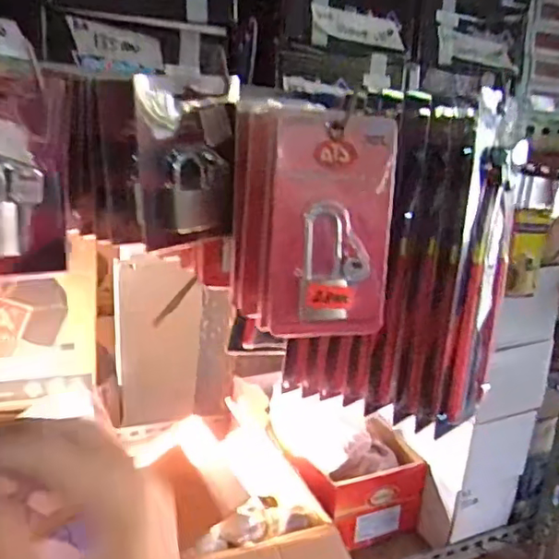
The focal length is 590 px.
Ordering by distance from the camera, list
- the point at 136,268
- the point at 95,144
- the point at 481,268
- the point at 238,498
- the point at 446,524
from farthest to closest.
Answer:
the point at 136,268 > the point at 446,524 > the point at 238,498 > the point at 481,268 > the point at 95,144

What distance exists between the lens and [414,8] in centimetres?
57.8

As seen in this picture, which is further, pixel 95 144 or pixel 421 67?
pixel 421 67

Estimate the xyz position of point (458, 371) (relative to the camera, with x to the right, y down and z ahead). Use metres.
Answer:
(0.141, 0.072, 0.463)

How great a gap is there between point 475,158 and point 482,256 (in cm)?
7.7

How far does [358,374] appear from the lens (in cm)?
51.8

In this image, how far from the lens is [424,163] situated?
0.46m

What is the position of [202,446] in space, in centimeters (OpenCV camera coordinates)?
(-10.5, 22.9, 80.6)

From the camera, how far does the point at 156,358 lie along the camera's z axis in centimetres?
141.8

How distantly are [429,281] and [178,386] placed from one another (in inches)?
39.46

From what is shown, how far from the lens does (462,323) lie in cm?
45.5

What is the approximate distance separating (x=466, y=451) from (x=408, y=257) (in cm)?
37.4

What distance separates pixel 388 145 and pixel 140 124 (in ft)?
0.52

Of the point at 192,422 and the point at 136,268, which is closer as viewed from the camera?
the point at 192,422

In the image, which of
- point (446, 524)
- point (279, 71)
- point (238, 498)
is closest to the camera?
point (279, 71)

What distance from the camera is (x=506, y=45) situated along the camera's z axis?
64.3 centimetres

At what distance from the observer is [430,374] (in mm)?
473

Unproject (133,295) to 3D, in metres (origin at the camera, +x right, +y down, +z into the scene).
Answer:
(-0.377, 0.042, 1.518)

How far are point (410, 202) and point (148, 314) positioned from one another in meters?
1.07

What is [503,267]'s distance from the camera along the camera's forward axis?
0.47 m

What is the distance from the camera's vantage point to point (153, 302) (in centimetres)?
143.0

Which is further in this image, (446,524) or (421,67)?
(446,524)

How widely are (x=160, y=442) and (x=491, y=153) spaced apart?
1.915ft
